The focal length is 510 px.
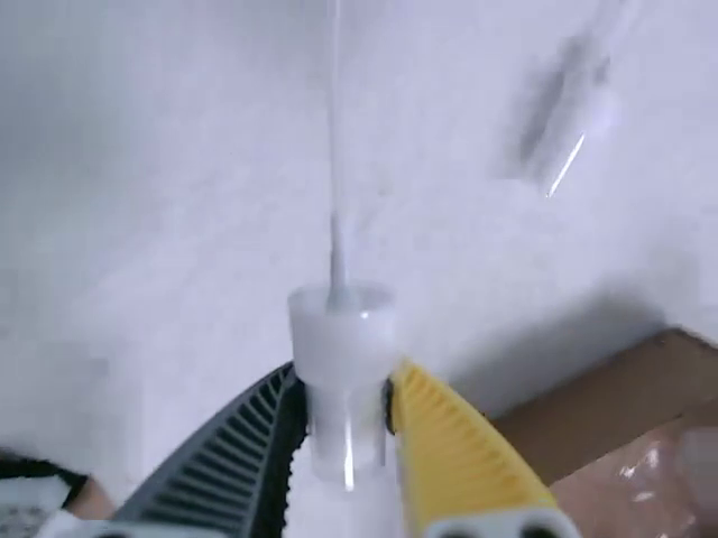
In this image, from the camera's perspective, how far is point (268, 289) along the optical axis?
21.9cm

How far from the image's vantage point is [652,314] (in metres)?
0.238

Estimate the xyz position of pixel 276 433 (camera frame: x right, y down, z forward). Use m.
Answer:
(-0.014, 0.032, 0.098)

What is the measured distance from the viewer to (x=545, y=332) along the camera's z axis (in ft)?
0.783

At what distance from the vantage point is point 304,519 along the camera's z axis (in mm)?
270

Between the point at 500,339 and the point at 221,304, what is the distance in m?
0.129

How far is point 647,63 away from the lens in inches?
7.54

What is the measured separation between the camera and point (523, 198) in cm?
21.3

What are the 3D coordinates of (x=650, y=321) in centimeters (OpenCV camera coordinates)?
(14.0, 2.6, 23.8)

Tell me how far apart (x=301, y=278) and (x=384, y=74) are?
0.088 m

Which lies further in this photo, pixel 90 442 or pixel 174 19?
pixel 90 442

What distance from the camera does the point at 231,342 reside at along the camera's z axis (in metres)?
0.229

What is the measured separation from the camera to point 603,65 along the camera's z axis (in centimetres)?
19.1

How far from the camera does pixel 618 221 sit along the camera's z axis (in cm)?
22.0

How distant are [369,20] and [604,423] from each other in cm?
18.0

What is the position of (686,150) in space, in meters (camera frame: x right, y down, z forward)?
(0.137, -0.046, 0.207)

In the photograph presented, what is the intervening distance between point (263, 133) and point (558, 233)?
0.429ft

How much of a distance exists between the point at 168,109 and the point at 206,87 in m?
0.016

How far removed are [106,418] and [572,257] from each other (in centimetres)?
22.7

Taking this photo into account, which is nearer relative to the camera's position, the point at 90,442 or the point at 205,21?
the point at 205,21
